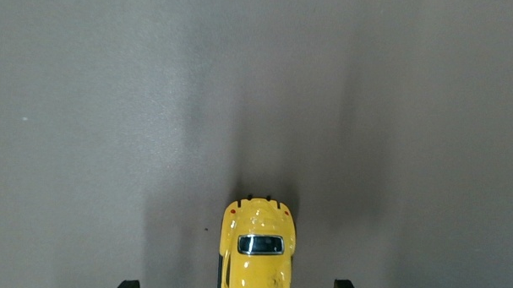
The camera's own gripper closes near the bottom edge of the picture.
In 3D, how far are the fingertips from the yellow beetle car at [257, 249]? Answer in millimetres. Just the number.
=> 23
